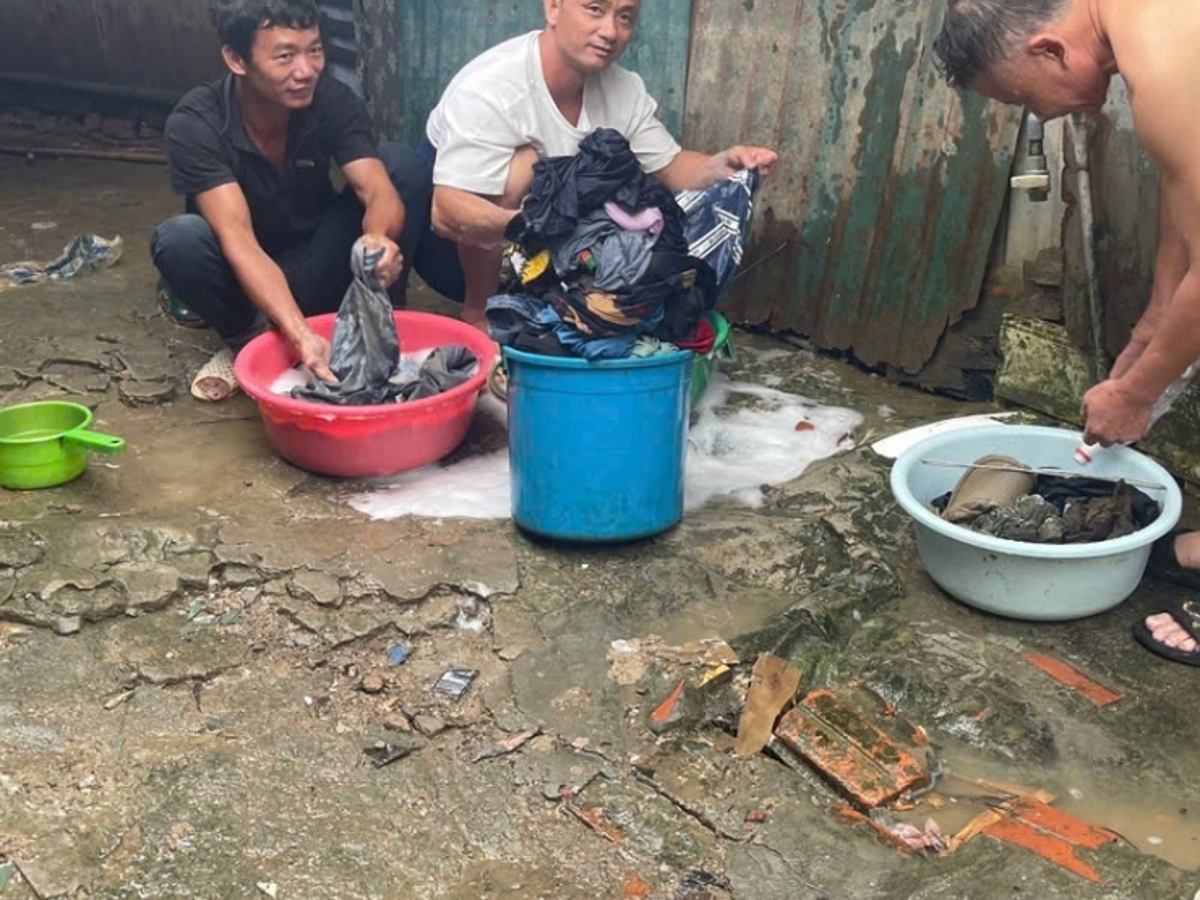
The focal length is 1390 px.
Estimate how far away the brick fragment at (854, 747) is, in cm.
276.2
